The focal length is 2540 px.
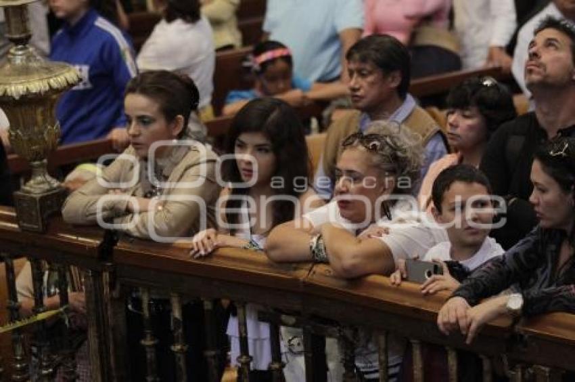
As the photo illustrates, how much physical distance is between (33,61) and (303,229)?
50.1 inches

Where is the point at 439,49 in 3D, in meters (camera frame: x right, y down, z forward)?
(0.81, -0.75, 13.51)

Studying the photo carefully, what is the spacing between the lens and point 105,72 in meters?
12.1

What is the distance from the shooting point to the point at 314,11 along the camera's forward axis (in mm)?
13633

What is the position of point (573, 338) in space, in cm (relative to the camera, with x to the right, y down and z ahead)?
(65, 34, 580)

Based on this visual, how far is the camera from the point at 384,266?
22.5 ft

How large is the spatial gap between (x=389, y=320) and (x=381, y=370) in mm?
147

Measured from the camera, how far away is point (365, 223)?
25.0 feet

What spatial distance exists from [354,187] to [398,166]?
0.69 ft

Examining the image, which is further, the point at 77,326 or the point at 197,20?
the point at 197,20

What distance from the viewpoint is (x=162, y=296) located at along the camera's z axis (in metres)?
7.87

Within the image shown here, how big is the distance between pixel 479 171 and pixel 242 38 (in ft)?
32.3

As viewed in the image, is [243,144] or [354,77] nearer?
[243,144]

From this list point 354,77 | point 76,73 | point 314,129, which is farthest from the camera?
point 314,129

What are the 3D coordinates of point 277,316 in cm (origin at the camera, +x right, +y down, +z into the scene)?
(-3, 35, 712)

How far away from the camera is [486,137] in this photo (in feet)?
29.3

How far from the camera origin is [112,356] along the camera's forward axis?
798 centimetres

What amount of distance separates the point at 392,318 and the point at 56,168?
15.8 ft

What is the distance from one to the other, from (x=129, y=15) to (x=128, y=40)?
467cm

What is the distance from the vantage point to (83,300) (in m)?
8.30

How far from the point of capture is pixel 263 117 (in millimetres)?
8234

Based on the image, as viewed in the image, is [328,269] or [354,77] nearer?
[328,269]

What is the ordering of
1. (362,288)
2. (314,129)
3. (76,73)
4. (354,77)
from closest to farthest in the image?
(362,288) < (76,73) < (354,77) < (314,129)
